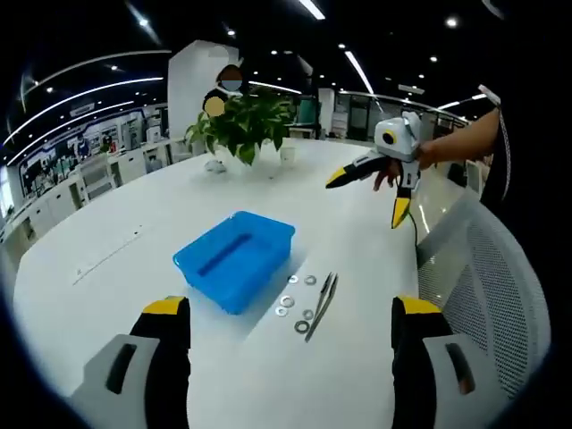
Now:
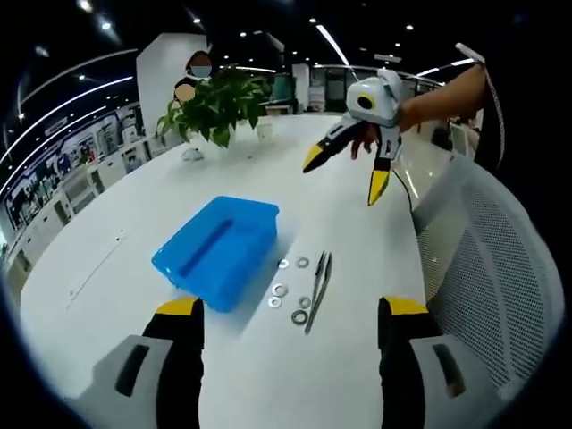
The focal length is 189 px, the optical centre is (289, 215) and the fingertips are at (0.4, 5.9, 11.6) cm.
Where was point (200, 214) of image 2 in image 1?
[221, 224]
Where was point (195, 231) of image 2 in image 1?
[216, 239]
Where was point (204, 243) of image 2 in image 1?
[222, 251]
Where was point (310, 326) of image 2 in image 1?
[311, 335]
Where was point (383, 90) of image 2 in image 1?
[405, 129]
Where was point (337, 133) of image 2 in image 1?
[362, 162]
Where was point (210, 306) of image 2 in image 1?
[221, 307]
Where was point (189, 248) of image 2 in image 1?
[208, 253]
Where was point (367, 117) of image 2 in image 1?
[390, 153]
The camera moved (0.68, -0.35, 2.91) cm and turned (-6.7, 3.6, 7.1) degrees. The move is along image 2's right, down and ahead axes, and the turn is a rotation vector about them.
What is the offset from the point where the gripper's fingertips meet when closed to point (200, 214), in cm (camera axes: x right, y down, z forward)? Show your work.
Match in image 1: (221, 224)
Lens distortion: too large to triangulate
Estimated depth: about 27.5 cm
Right of the camera: about -14.1 cm
Down from the camera: about -0.2 cm
Offset = (right, down, depth) - fingertips = (-14.1, -0.2, 27.5) - (0.4, 5.9, 11.6) = (-14.5, -6.1, 15.9) cm
Is that point where the fingertips would close? no
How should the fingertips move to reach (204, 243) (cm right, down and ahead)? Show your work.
Match in image 1: (222, 251)
Lens distortion: small
Without the rotation = (222, 251) rotated by (6.7, -3.6, -7.1) degrees = (213, 238)
Disparity in x = 213 - 204 = 9 px, too small to triangulate
Estimated depth: about 28.6 cm
Right of the camera: about -14.1 cm
Down from the camera: about 4.7 cm
Offset = (right, down, depth) - fingertips = (-14.1, 4.7, 28.6) - (0.4, 5.9, 11.6) = (-14.5, -1.2, 17.0) cm
Is that point where the fingertips would close? no
